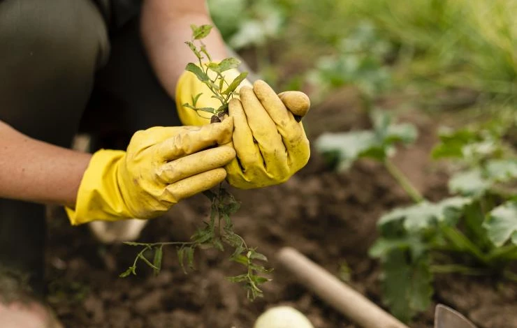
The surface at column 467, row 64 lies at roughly 77 in from the camera.
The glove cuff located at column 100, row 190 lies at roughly 43 in from the camera.
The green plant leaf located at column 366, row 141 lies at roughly 60 in from the camera.
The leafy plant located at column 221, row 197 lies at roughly 43 in from the camera.
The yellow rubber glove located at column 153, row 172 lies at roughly 41 in from the camera.
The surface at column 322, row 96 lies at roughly 76 in from the camera.
